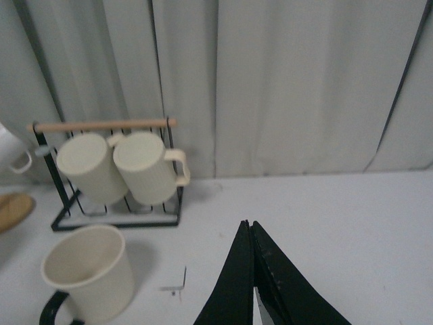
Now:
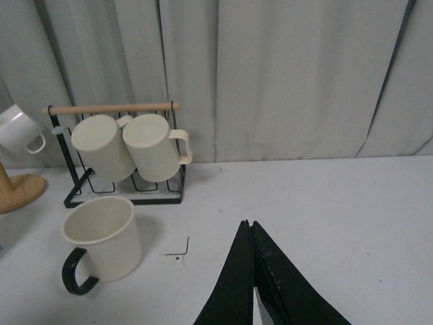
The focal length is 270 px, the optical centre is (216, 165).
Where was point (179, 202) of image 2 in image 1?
[176, 224]
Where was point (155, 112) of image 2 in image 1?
[150, 129]
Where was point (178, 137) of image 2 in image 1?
[174, 157]
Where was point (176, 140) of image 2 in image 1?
[173, 161]
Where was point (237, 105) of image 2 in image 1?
[238, 120]
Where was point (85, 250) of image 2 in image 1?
[67, 294]
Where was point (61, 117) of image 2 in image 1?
[49, 134]
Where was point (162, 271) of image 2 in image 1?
[156, 310]
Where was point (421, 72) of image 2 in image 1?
out of view
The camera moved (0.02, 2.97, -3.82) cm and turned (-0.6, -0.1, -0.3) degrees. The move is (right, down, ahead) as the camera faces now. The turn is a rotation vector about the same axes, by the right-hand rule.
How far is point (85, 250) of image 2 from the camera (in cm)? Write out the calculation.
In image 1: (67, 294)
Lens distortion: small
Corrected for the turn = (67, 294) rotated by (0.6, 0.1, 0.3) degrees = (68, 290)
Disparity in y = 290 - 250 = 40 px
Pixels from centre = 290 - 165 = 125 px
Depth = (focal length * move down - pixels from centre * move ahead) / disparity = (270 * 2.97 - 125 * (-3.82)) / 40 = (801.9 - (-477.5)) / 40 = 1279.4 / 40 = 32.0 cm
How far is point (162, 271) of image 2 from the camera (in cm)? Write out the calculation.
In image 1: (156, 310)
Lens distortion: small
Corrected for the turn = (156, 310) rotated by (0.6, 0.1, 0.3) degrees = (156, 306)
Disparity in y = 306 - 271 = 35 px
Pixels from centre = 306 - 165 = 141 px
Depth = (focal length * move down - pixels from centre * move ahead) / disparity = (270 * 2.97 - 141 * (-3.82)) / 35 = (801.9 - (-538.62)) / 35 = 1340.52 / 35 = 38.3 cm
